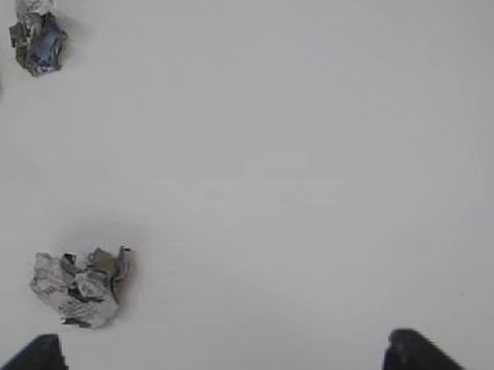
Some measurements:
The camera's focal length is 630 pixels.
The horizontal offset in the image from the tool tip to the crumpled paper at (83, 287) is 6.5 cm left.
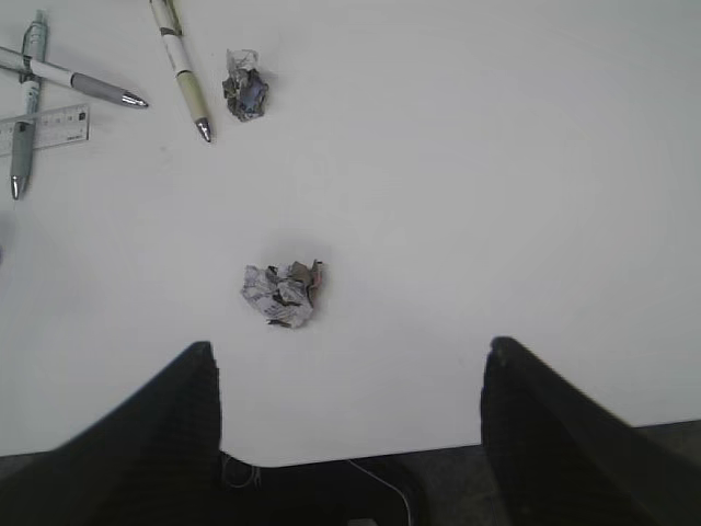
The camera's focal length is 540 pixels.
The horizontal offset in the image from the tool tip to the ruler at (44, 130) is 21.4 cm left.
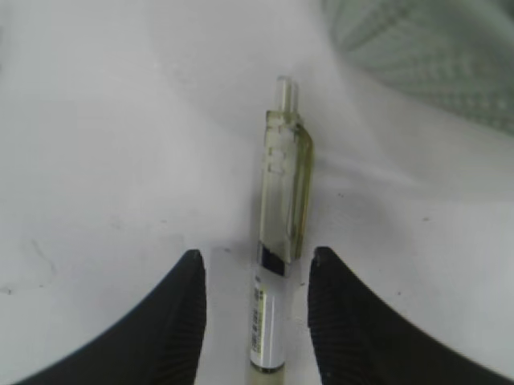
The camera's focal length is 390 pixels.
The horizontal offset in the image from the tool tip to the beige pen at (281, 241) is 0.9 cm right.
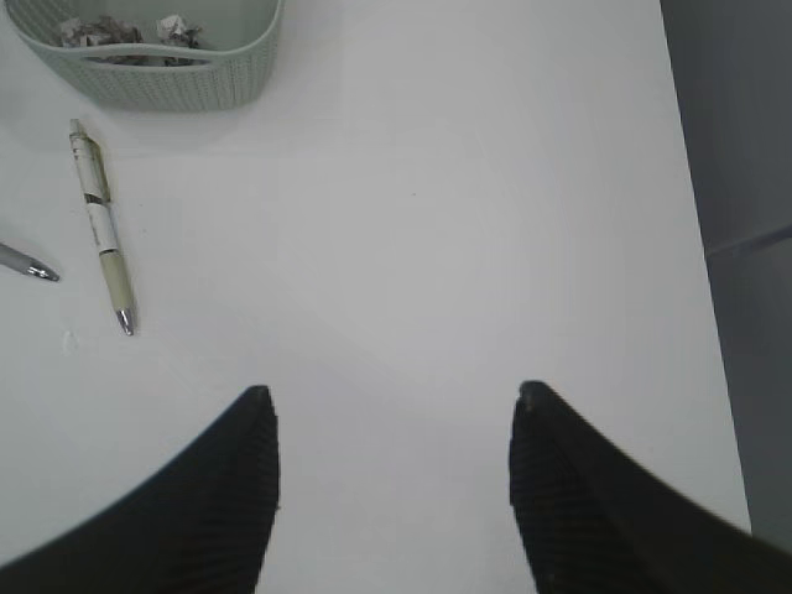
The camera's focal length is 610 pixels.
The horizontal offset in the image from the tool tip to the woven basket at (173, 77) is 12.3 cm left.
